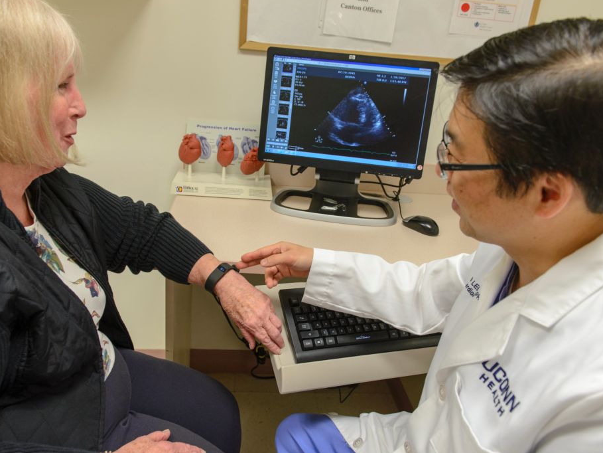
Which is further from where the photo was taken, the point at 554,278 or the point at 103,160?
the point at 103,160

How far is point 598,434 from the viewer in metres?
0.59

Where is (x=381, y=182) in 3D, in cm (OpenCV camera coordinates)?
(29, -16, 170)

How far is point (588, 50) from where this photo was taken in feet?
1.87

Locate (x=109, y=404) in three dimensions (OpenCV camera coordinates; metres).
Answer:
(-0.41, 0.38, 0.96)

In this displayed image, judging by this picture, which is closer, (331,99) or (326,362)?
(326,362)

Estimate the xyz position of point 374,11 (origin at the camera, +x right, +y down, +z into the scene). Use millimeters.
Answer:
(239, -705, 1528)

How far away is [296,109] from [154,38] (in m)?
0.53

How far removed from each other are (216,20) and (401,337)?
3.76 ft

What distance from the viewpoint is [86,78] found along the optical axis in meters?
1.52

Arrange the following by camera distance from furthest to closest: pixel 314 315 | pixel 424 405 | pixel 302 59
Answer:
pixel 302 59 > pixel 314 315 > pixel 424 405

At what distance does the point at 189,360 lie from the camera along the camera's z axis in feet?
6.49

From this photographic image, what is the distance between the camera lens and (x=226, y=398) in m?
1.23

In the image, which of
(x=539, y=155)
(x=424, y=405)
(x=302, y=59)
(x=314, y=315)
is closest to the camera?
(x=539, y=155)

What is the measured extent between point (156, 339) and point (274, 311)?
44.8 inches

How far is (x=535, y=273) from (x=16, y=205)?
3.12 feet

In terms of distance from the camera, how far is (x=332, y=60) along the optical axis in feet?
4.77

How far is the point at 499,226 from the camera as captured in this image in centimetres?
70

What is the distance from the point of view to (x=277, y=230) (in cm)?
140

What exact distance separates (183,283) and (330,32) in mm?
955

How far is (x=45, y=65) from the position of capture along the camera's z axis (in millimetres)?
776

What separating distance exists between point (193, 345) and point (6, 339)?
53.2 inches

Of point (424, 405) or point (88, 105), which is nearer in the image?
point (424, 405)
